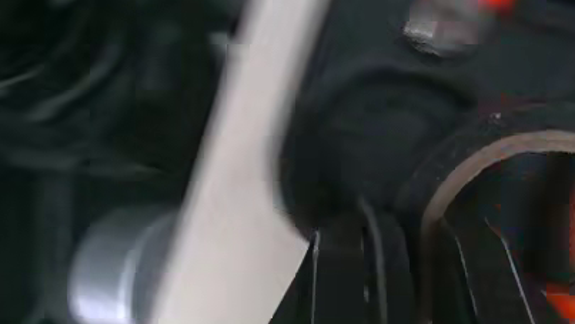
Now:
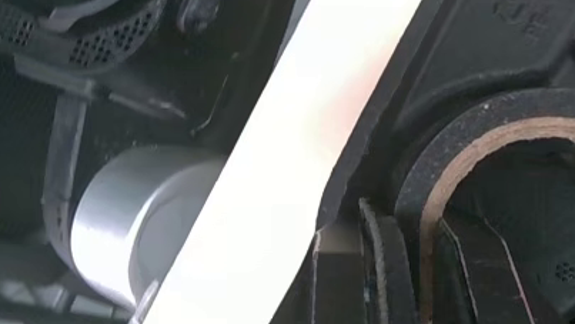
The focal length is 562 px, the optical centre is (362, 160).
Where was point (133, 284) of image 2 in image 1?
[136, 322]
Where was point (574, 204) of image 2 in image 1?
[419, 129]
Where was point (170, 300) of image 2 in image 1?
[177, 271]
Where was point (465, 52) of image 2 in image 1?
[338, 55]
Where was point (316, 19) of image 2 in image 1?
[243, 63]
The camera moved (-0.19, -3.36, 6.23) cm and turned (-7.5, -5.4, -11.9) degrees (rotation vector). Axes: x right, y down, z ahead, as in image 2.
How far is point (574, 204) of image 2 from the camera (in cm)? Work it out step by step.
In image 1: (419, 129)
Lens distortion: small
Without the rotation = (419, 129) rotated by (7.5, 5.4, 11.9) degrees = (487, 72)
Parallax in y = 72 - 204 = -132 px
Pixels from centre = 72 - 160 = -88 px
Depth = (focal length * move down - pixels from centre * move ahead) / parallax = (562 * (-3.36) - (-88) * 6.23) / (-132) = (-1888.32 - (-548.24)) / (-132) = -1340.08 / (-132) = 10.2 cm
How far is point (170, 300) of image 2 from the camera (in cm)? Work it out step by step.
In image 1: (177, 271)
Lens distortion: small
Without the rotation = (177, 271) rotated by (7.5, 5.4, 11.9) degrees = (225, 161)
Parallax in y = 161 - 300 = -139 px
Pixels from centre = 161 - 160 = 1 px
Depth = (focal length * move down - pixels from centre * move ahead) / parallax = (562 * (-3.36) - 1 * 6.23) / (-139) = (-1888.32 - 6.23) / (-139) = -1894.55 / (-139) = 13.6 cm
